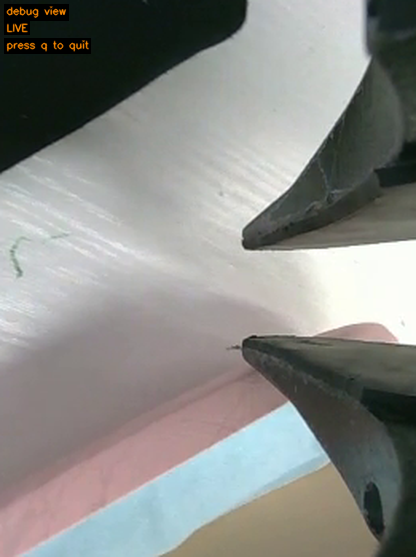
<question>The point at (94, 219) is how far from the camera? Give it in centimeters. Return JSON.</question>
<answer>{"answer_cm": 17.3}</answer>
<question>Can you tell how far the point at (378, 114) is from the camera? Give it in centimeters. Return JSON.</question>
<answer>{"answer_cm": 7.2}</answer>
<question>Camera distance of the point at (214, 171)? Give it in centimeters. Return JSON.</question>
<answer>{"answer_cm": 18.6}</answer>
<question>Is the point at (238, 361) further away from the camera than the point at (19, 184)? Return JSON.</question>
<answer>{"answer": true}</answer>
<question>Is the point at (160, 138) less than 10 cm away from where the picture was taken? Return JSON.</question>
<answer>{"answer": false}</answer>
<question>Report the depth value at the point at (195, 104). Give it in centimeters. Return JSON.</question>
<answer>{"answer_cm": 18.0}</answer>
